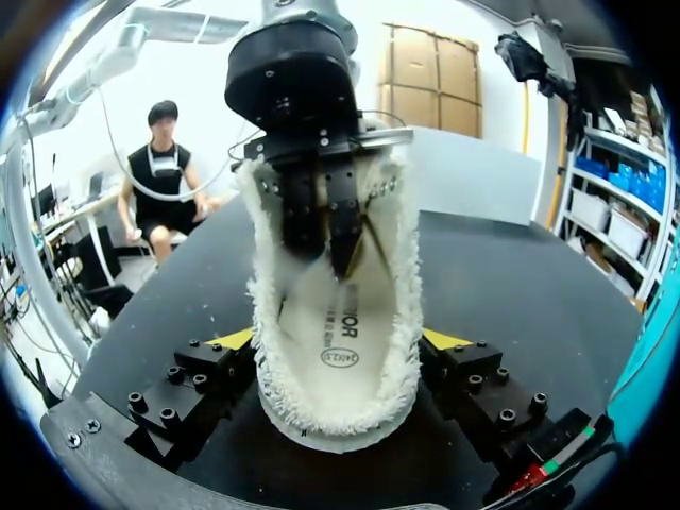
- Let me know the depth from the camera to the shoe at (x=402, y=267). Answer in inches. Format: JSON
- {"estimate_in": 3.6}
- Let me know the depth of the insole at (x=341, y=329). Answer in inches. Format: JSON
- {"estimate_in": 4.3}
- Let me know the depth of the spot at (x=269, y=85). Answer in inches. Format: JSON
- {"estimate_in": 3.4}
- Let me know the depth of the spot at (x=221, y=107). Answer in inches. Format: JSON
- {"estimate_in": 49.2}
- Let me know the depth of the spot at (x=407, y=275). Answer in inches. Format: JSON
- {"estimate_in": 3.5}
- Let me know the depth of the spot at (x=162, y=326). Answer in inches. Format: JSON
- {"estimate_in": 5.0}
